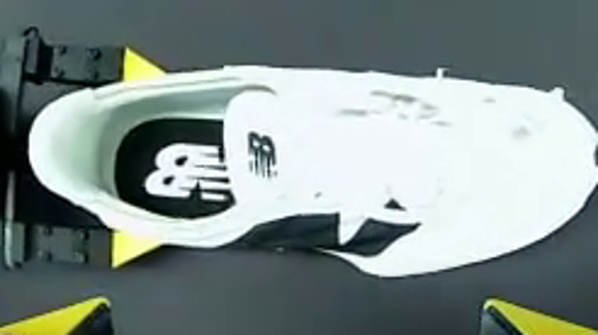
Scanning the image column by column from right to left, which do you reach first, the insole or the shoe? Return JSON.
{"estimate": "the shoe"}
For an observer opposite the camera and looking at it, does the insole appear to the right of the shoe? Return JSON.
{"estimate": "yes"}
